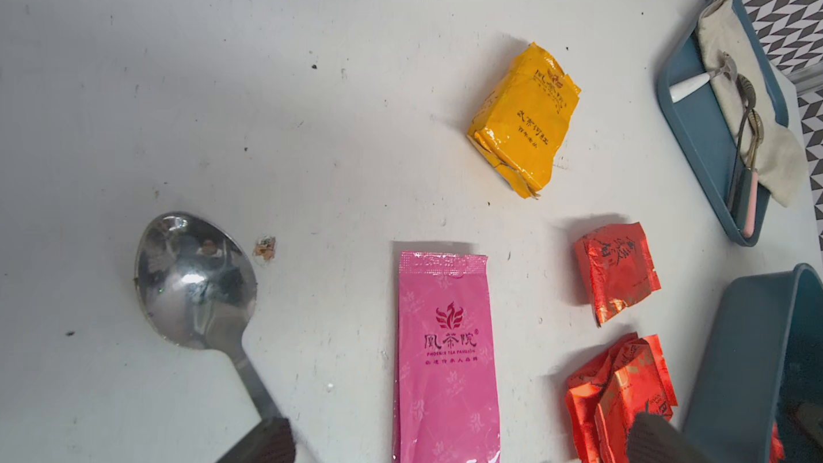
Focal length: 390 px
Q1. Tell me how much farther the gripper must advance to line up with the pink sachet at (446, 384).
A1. 7.8 centimeters

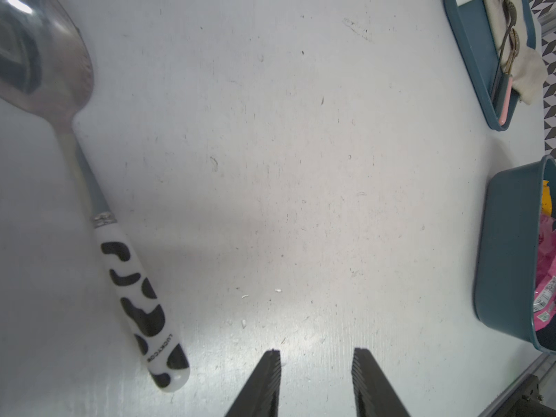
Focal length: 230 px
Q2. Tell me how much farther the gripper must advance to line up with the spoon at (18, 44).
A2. 5.3 centimeters

